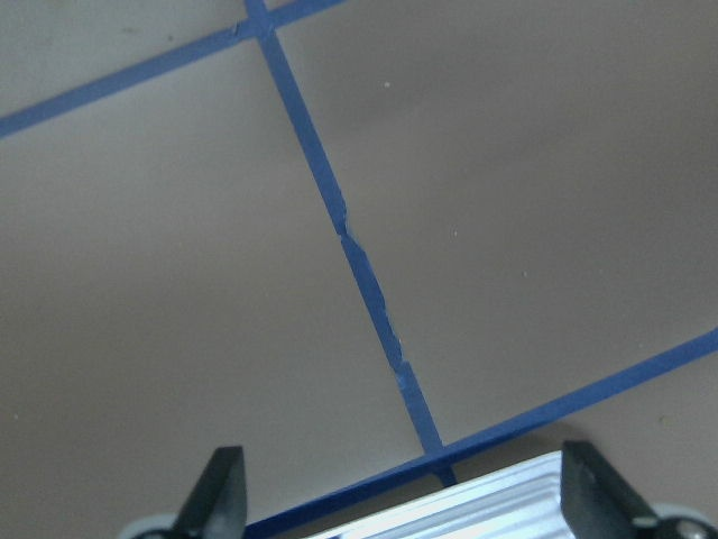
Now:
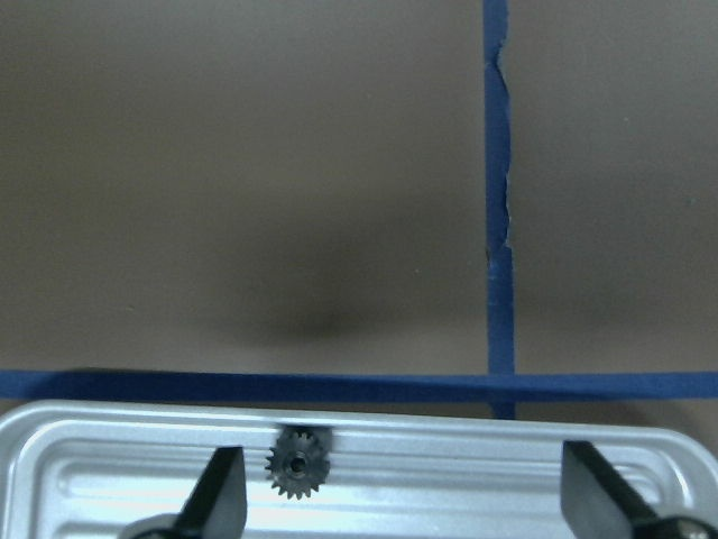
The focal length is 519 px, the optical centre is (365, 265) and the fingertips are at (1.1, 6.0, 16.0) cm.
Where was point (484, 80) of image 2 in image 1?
[343, 248]
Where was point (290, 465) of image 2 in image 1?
out of view
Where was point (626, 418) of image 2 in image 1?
[532, 445]
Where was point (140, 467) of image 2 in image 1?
out of view
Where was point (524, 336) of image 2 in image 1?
[440, 417]
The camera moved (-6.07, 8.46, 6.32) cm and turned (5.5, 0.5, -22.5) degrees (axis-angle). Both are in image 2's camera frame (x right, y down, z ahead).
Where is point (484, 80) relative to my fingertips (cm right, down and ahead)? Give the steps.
Same point in image 1: (343, 248)
Lens distortion: small
Without the rotation = (343, 248) rotated by (-5.5, -0.5, 22.5) degrees = (337, 289)
Disparity in y = 289 - 80 = 209 px
Pixels from centre = 289 - 265 = 24 px
Depth = (focal length × move down - pixels from centre × move ahead) / disparity = (519 × 8.46 - 24 × 6.32) / 209 = (4390.74 - 151.68) / 209 = 4239.06 / 209 = 20.3 cm
Right of the camera = (x - centre x) × depth / focal length = (484 - 365) × 20.3 / 519 = 4.7 cm
Down from the camera = (y - centre y) × depth / focal length = (80 - 265) × 20.3 / 519 = -7.2 cm
Offset = (right, down, depth) - fingertips = (4.7, -7.2, 20.3) - (1.1, 6.0, 16.0) = (3.6, -13.2, 4.3) cm
Between the fingers? no
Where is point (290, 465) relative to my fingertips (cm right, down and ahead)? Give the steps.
Same point in image 1: out of view, so can't triangulate
Depth by eye ≈ 17.6 cm
Right of the camera = (x - centre x) × depth / focal length = (290 - 365) × 17.6 / 519 = -2.5 cm
Down from the camera = (y - centre y) × depth / focal length = (465 - 265) × 17.6 / 519 = 6.8 cm
Offset = (right, down, depth) - fingertips = (-2.5, 6.8, 17.6) - (1.1, 6.0, 16.0) = (-3.6, 0.8, 1.6) cm
Between the fingers? no
